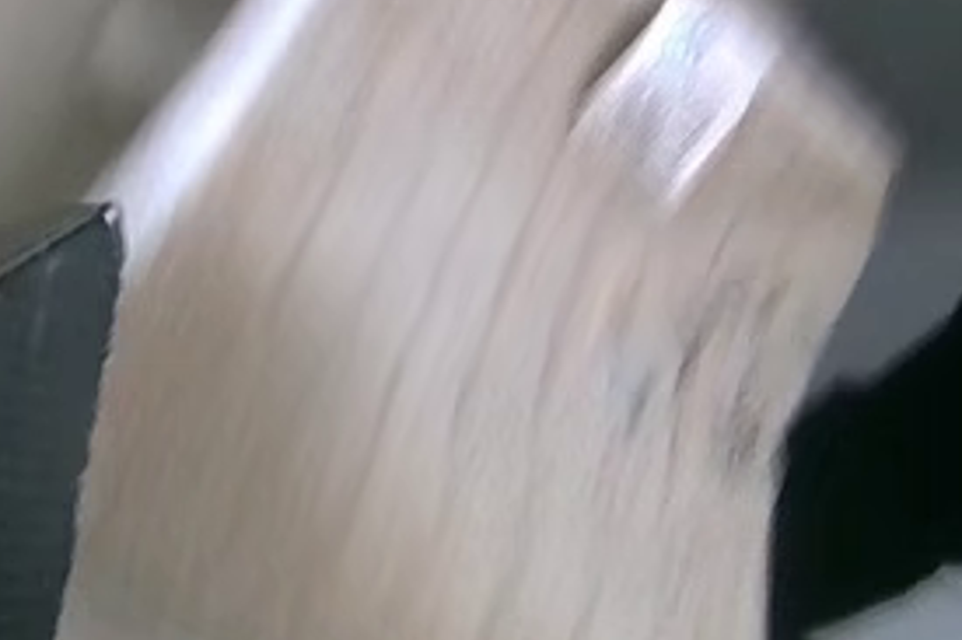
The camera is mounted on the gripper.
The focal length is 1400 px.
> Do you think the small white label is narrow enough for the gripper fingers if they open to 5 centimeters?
Yes.
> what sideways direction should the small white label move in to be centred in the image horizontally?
Left.
